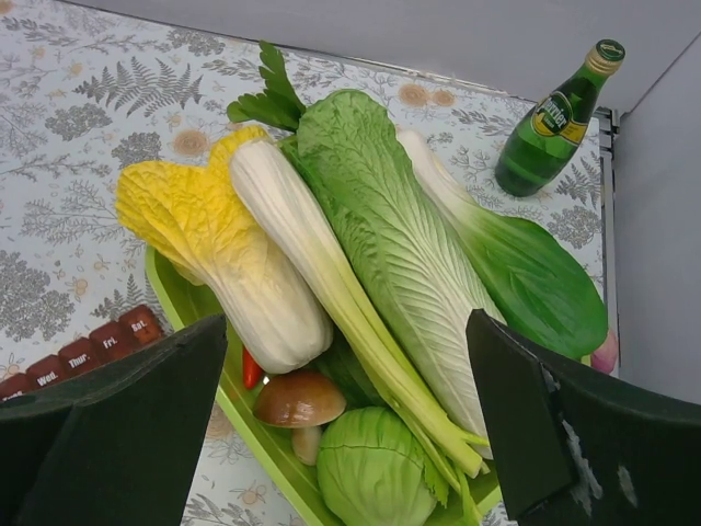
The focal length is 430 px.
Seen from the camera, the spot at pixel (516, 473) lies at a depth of 4.1 in.
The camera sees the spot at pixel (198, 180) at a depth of 12.9 in.
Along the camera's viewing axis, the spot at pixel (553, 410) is 3.4 in out.
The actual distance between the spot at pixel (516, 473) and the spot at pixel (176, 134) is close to 20.7 in.
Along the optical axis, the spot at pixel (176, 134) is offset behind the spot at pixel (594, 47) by 6.1 in.
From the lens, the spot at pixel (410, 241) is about 11.6 in away.
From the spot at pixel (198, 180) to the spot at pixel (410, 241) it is 6.6 in.
